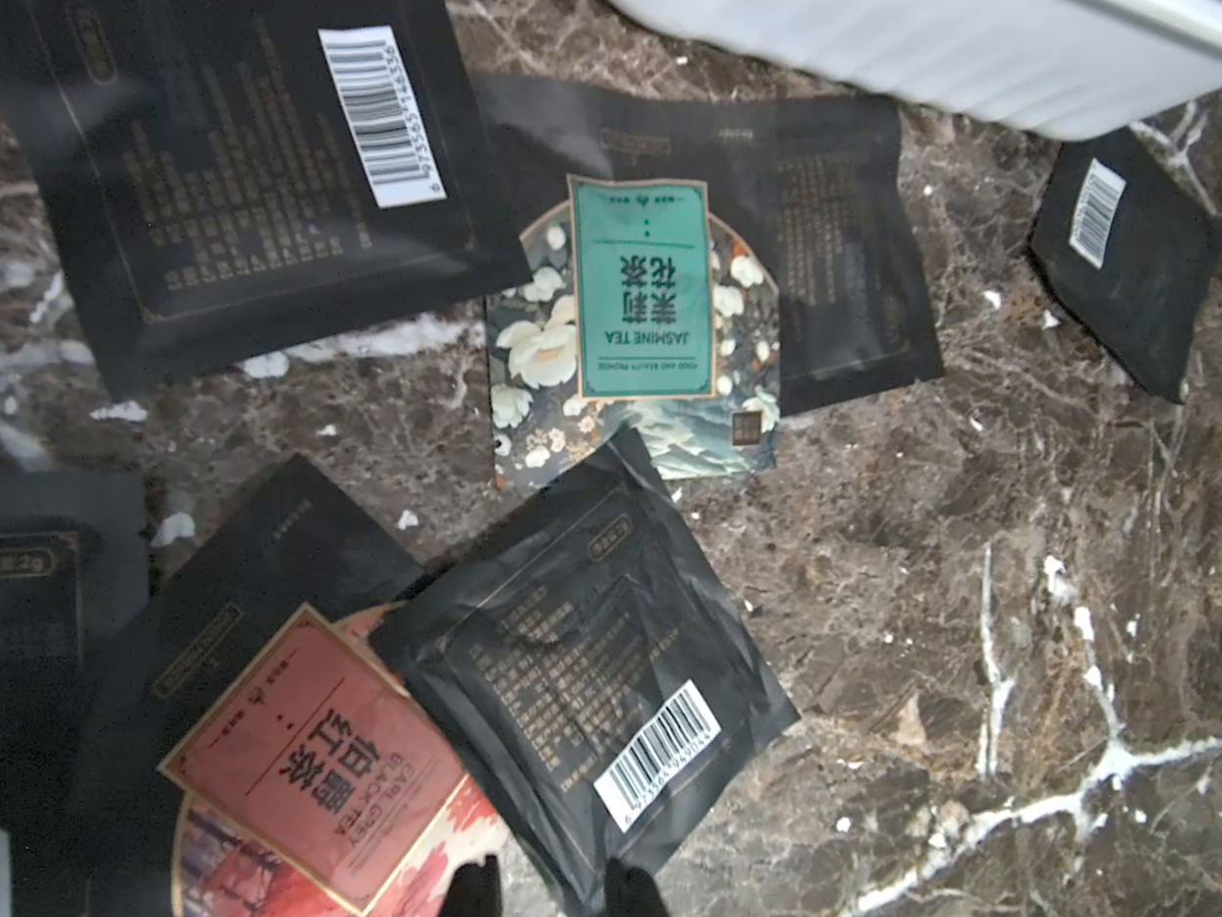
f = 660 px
Does the barcoded black sachet near (584, 668) stretch wider than 4 cm?
Yes
